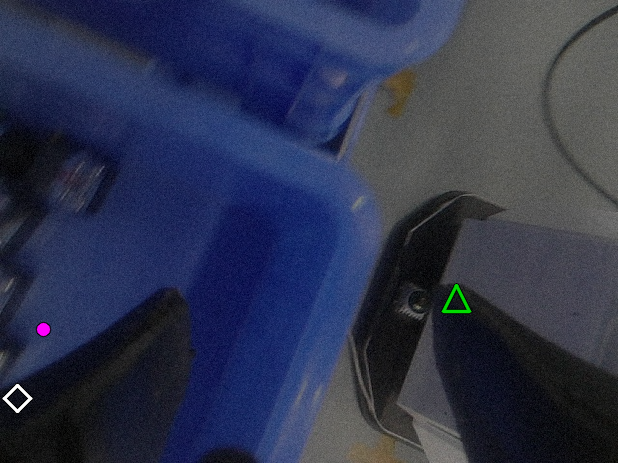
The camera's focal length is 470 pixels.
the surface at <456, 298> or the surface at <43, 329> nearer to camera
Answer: surface at <456, 298>
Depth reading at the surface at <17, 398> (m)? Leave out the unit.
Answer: 0.066
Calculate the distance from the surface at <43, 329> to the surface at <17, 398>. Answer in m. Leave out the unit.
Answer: 0.263
